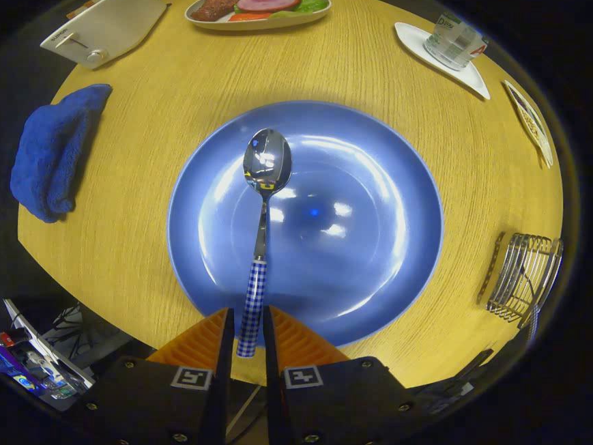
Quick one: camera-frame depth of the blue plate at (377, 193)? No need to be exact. 17 cm
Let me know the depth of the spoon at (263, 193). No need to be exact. 16 cm
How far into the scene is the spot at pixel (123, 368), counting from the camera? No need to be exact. 5 cm
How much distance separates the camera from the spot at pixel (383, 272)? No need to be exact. 17 cm
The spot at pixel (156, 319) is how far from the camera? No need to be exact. 18 cm
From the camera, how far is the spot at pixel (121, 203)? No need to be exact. 18 cm
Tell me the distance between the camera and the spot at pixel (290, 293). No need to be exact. 17 cm
